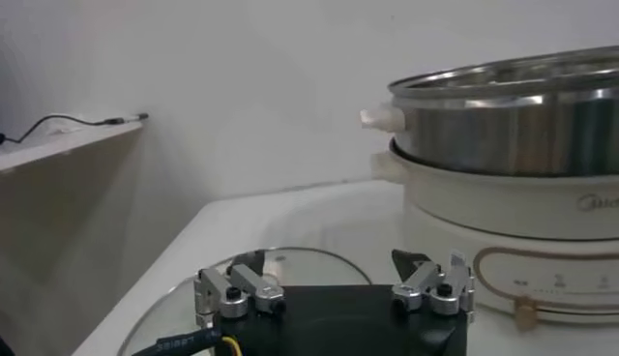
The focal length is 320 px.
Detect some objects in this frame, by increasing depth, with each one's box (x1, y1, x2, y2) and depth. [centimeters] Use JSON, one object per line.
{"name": "stainless steel steamer pot", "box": [389, 46, 619, 177], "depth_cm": 22.3}
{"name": "white electric cooker", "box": [362, 47, 619, 330], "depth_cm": 25.2}
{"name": "glass pot lid", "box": [118, 248, 371, 356], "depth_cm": 38.5}
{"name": "white shelf", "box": [0, 122, 142, 172], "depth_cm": 42.6}

